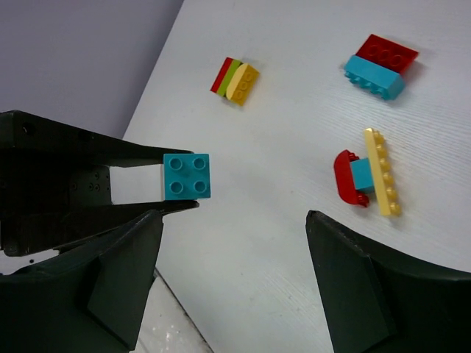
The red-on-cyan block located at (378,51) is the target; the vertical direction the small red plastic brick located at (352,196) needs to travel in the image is up.
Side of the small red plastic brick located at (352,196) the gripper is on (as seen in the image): left
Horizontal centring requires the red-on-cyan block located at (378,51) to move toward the left.
